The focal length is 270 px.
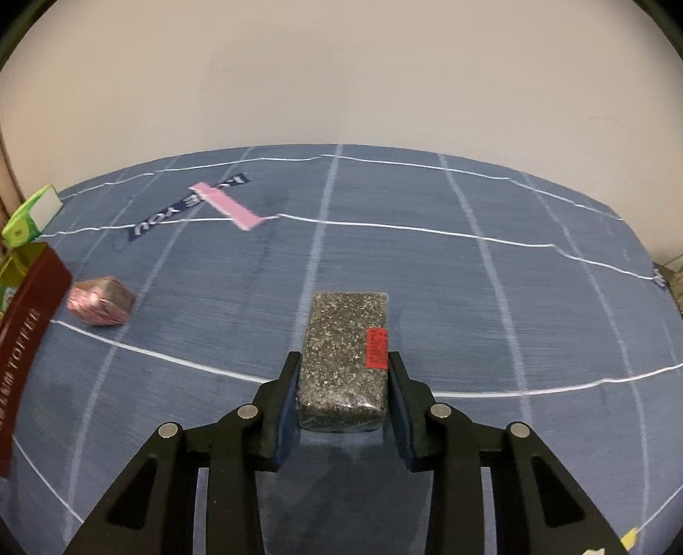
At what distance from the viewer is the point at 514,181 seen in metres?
0.273

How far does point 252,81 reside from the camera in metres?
0.265

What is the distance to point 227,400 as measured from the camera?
0.377 feet

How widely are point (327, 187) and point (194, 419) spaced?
0.689 feet

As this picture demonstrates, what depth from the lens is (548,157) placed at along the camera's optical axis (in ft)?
0.889

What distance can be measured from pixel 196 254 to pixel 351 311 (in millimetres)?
136

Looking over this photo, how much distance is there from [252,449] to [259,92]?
0.363 meters

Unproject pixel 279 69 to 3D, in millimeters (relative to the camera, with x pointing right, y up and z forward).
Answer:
(-75, 254, 254)

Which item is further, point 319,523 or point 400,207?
point 400,207

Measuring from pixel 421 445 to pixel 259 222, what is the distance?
191 millimetres

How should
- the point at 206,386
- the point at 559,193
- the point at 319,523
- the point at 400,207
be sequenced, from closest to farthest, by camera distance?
the point at 319,523
the point at 206,386
the point at 400,207
the point at 559,193

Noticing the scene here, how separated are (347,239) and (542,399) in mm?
164

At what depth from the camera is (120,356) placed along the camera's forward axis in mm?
125

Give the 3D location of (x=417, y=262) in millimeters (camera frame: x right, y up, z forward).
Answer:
(51, 11, 177)

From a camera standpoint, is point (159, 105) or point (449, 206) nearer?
point (449, 206)

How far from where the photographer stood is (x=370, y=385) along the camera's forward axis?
9.3 cm

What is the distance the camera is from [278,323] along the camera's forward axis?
146mm

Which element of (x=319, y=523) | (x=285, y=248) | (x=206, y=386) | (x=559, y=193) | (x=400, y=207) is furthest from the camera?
(x=559, y=193)

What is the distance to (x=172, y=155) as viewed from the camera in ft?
1.108

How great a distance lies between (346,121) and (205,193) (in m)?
0.187

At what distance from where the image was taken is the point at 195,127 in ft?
1.012

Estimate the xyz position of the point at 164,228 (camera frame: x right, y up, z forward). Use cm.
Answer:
(-16.2, 4.7, 20.9)

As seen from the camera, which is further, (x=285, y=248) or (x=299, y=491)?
(x=285, y=248)
